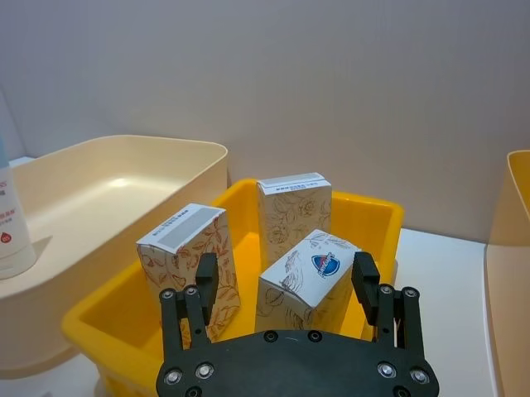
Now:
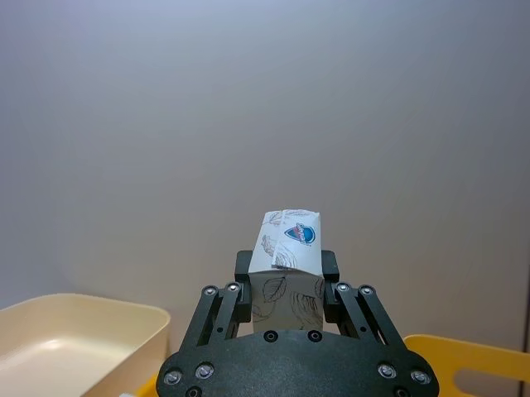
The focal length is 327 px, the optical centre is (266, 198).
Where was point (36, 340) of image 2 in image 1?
[103, 178]
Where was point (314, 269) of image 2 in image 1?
moved
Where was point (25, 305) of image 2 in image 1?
[83, 145]
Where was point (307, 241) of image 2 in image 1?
moved
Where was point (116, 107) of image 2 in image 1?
out of view
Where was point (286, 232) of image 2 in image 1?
moved
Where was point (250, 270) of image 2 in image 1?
moved
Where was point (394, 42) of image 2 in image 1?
out of view
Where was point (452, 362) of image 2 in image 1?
out of view
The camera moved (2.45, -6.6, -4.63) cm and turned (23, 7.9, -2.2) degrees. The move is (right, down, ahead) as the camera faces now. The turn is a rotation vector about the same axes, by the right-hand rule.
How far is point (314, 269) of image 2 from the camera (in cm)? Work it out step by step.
Match in image 1: it moved, so can't triangulate
Depth ~ 15.2 cm
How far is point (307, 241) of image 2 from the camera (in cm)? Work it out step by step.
Match in image 1: it moved, so can't triangulate
Depth ~ 16.5 cm
